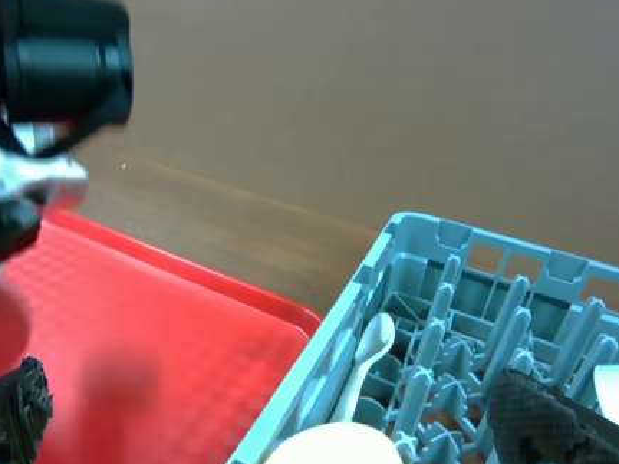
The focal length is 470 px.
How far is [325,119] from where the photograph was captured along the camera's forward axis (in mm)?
623

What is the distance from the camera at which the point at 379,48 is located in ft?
1.847

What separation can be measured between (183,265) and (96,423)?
194 mm

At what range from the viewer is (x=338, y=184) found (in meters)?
0.651

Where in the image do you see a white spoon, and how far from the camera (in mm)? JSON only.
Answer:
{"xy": [366, 358], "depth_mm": 349}

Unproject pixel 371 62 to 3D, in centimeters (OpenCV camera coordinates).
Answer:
(7.5, -20.8, 57.4)

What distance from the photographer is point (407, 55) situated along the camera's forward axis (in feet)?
1.823

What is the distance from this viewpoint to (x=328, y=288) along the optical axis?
19.47 inches

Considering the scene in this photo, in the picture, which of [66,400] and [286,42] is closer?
[66,400]

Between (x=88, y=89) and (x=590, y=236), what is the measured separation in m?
0.547

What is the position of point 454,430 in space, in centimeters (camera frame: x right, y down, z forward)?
(10.2, 14.0, 34.2)

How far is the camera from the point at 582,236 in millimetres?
557

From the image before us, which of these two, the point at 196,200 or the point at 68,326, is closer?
the point at 68,326

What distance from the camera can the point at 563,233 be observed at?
563mm

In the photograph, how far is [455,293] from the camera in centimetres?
44.8

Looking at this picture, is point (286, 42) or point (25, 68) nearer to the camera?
point (25, 68)

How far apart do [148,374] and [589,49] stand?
1.702 feet

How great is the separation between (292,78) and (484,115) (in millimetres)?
245
